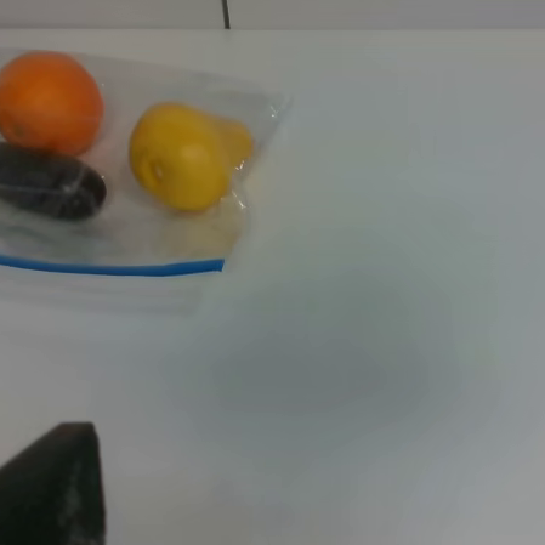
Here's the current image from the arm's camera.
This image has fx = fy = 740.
Seen from the wrist camera, the bag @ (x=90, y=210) is offset from the fingertips by 152mm left.
The approach-axis offset between the TCP and the bag is 407mm.
